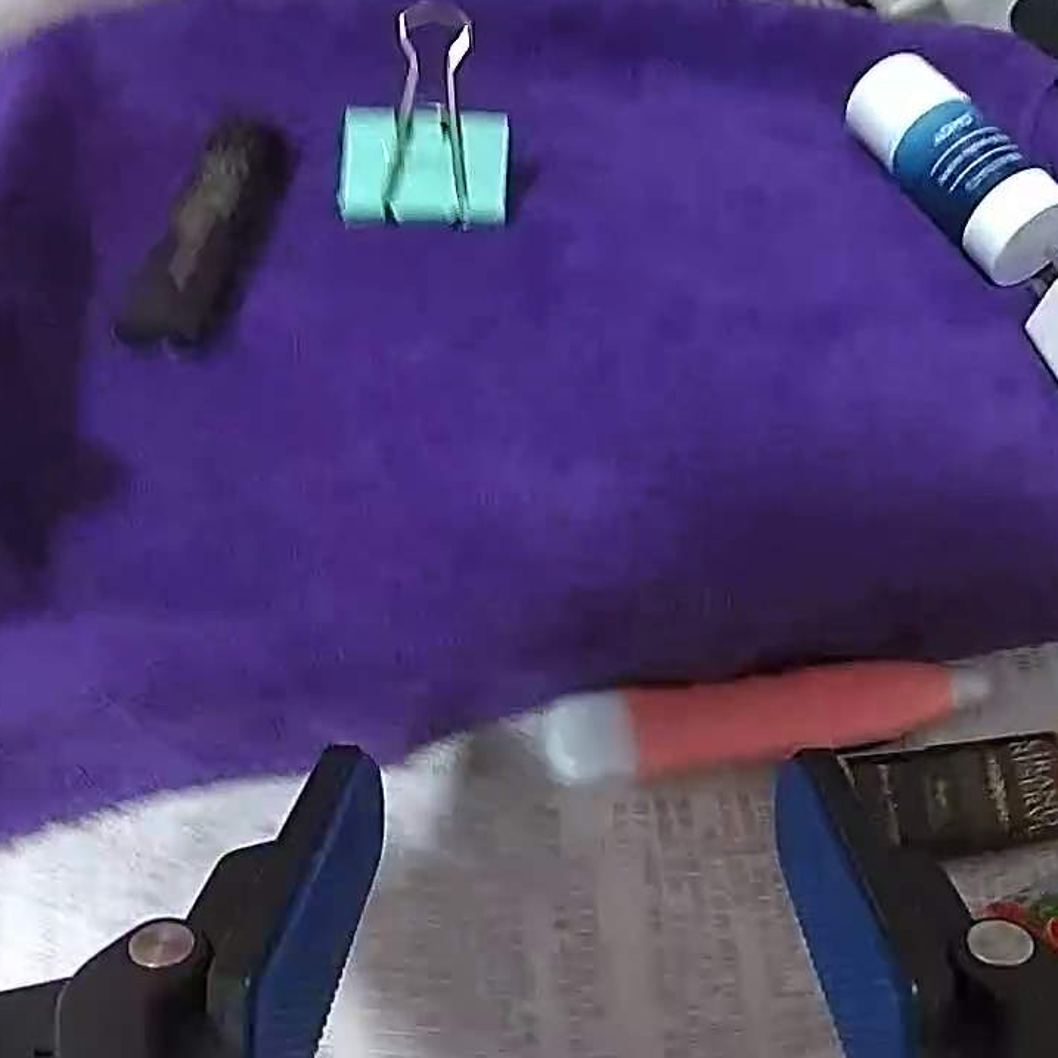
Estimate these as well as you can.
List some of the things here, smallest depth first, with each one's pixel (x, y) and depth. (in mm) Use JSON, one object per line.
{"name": "pink marker", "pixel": [629, 732], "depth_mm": 152}
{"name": "teal binder clip", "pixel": [447, 164], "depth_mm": 216}

